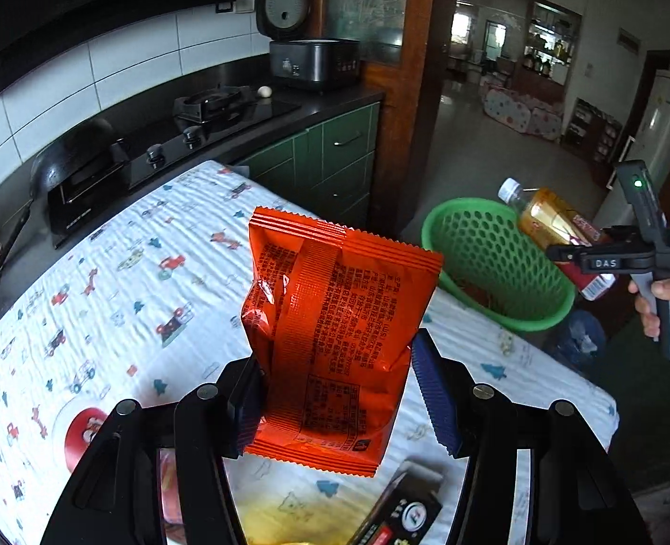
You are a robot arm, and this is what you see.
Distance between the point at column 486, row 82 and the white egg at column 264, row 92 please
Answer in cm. ~480.9cm.
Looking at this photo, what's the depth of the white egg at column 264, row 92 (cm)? ~80.7cm.
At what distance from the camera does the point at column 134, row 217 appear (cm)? ~40.7cm.
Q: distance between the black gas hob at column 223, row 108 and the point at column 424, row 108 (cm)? ~75.5cm.
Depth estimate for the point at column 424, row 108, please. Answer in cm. ~98.8cm.
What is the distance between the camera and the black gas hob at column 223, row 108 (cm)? ~72.9cm.
